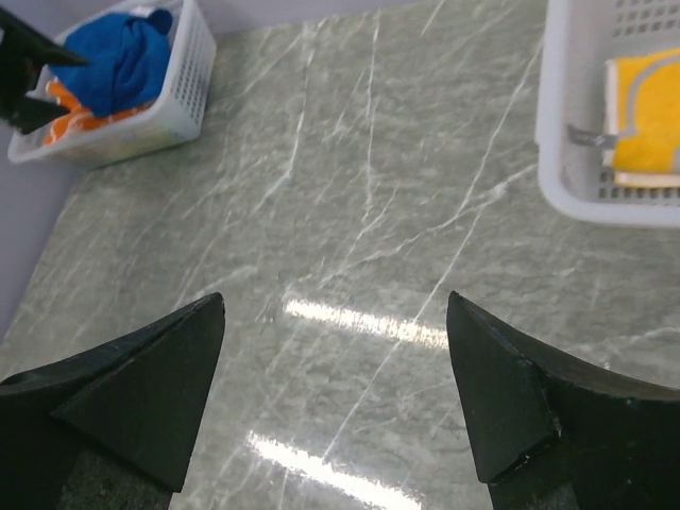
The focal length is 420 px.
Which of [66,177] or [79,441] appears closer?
[79,441]

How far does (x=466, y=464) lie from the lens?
35.0 centimetres

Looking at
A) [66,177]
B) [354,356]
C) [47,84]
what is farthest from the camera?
[66,177]

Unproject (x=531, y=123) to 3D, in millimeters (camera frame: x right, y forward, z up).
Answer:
(189, 428, 133)

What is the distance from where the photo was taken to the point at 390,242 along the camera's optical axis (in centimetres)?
44.9

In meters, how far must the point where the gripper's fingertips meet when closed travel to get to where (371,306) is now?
0.29

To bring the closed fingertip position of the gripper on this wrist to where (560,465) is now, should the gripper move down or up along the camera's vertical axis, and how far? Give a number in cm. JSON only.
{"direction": "down", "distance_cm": 1.7}

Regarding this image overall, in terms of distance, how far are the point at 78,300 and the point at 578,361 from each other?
723mm

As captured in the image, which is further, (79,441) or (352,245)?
(352,245)

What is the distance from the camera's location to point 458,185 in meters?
0.44

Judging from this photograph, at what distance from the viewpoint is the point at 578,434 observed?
6.3 centimetres

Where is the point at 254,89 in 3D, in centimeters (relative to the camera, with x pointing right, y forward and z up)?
(-14.1, 62.8, 24.6)

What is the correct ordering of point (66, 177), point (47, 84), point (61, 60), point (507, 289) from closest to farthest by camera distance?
point (507, 289) < point (61, 60) < point (47, 84) < point (66, 177)

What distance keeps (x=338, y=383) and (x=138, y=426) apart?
346 mm

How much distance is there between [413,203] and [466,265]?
0.09 m

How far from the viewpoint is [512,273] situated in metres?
0.39

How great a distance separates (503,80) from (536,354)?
445 millimetres

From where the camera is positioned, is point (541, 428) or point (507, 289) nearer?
point (541, 428)

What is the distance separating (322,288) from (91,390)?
39.3 cm

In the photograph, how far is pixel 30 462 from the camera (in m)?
0.06

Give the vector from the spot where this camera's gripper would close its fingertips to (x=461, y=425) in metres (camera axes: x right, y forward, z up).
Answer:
(0.104, 0.213, -0.132)

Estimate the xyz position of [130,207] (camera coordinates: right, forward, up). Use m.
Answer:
(-0.346, 0.660, 0.072)

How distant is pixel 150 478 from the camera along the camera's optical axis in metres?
0.10

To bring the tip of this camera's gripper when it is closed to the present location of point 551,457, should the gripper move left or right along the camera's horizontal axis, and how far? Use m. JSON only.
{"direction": "right", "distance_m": 0.041}

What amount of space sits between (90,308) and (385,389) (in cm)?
47.6

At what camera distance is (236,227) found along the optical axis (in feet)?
1.80

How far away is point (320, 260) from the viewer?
478 mm
